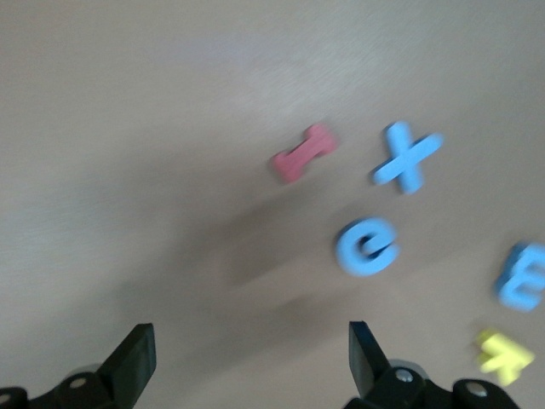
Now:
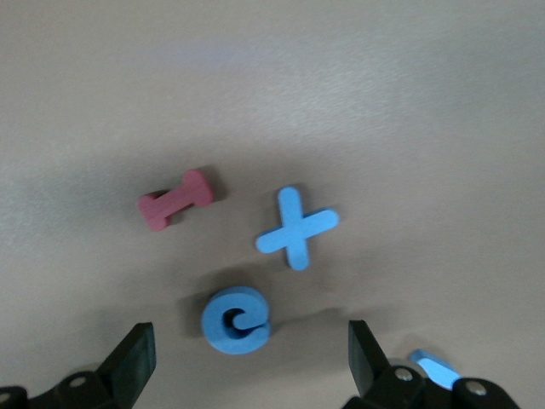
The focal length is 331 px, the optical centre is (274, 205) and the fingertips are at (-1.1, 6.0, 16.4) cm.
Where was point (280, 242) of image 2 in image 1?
[395, 171]
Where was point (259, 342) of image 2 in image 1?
[389, 259]
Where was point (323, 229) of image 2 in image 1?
[432, 151]
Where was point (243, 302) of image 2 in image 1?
[372, 227]
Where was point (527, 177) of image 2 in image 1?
out of view
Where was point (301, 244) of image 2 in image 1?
[414, 168]
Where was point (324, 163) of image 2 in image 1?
[421, 97]
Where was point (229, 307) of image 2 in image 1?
[361, 234]
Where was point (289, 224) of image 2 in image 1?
[400, 154]
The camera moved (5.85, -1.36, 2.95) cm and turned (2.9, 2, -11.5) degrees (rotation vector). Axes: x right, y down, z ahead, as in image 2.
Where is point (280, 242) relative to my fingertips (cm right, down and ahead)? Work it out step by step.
Match in image 1: (395, 171)
Lens distortion: small
Without the rotation = (395, 171) rotated by (-2.9, -2, 11.5) degrees = (385, 211)
Shift in x = 385 - 280 = 105 px
Pixels from centre = 385 - 274 = 111 px
Depth = (focal length × move right - pixels from centre × move ahead) / shift = (331 × 5.85 - 111 × 2.95) / 105 = (1936.35 - 327.45) / 105 = 1608.9 / 105 = 15.3 cm
Right of the camera = (x - centre x) × depth / focal length = (280 - 274) × 15.3 / 331 = 0.3 cm
Down from the camera = (y - centre y) × depth / focal length = (242 - 205) × 15.3 / 331 = 1.7 cm
From the fingertips = (right, down, depth) - fingertips = (0.3, 1.7, 15.3) - (-1.1, 6.0, 16.4) = (1.4, -4.3, -1.1) cm
Between the fingers? no
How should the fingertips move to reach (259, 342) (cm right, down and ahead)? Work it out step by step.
Match in image 1: (389, 259)
Lens distortion: small
Without the rotation = (389, 259) rotated by (-2.9, -2, 11.5) degrees = (363, 296)
Shift in x = 363 - 259 = 104 px
Pixels from centre = 363 - 274 = 89 px
Depth = (focal length × move right - pixels from centre × move ahead) / shift = (331 × 5.85 - 89 × 2.95) / 104 = (1936.35 - 262.55) / 104 = 1673.8 / 104 = 16.1 cm
Right of the camera = (x - centre x) × depth / focal length = (259 - 274) × 16.1 / 331 = -0.7 cm
Down from the camera = (y - centre y) × depth / focal length = (342 - 205) × 16.1 / 331 = 6.7 cm
From the fingertips = (right, down, depth) - fingertips = (-0.7, 6.7, 16.1) - (-1.1, 6.0, 16.4) = (0.4, 0.7, -0.3) cm
Between the fingers? yes
